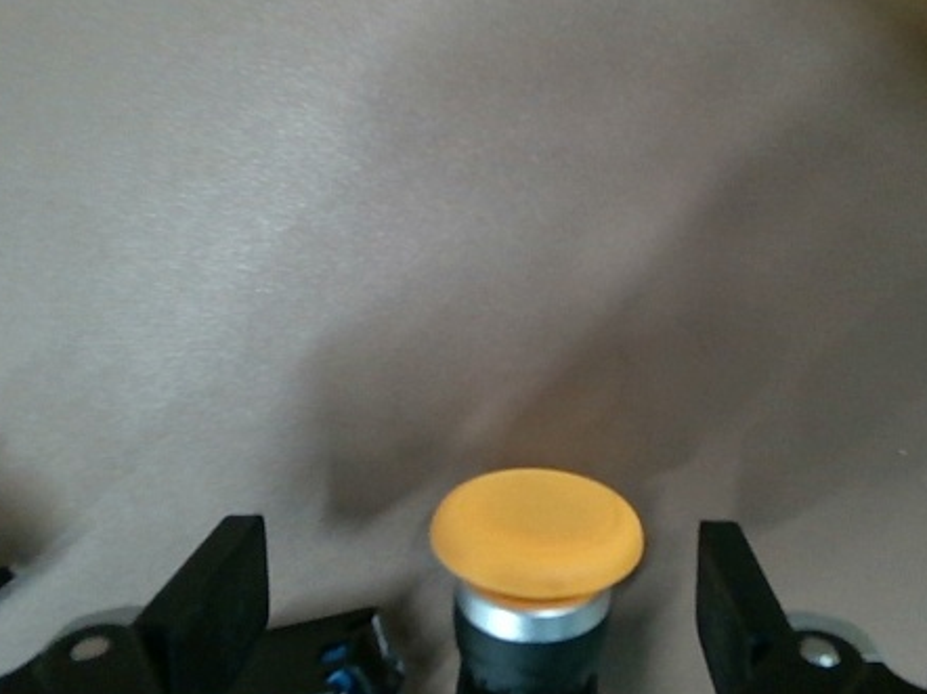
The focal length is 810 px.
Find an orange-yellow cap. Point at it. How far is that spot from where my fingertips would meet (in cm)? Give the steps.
Where the fingertips would meet: pixel (490, 546), depth ≈ 16.4 cm
Orange-yellow cap: pixel (542, 535), depth ≈ 14.4 cm
Forward = object depth − fingertip depth = 14.4 − 16.4 = -2.0 cm
Right of the fingertips ≈ 1.0 cm
Down from the fingertips ≈ -0.9 cm
Total distance = √(forward² + right² + down²) = √((-2.0)² + 1.0² + (-0.9)²) = 2.4 cm
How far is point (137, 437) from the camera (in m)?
0.168
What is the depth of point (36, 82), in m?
0.156
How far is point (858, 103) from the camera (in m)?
0.153
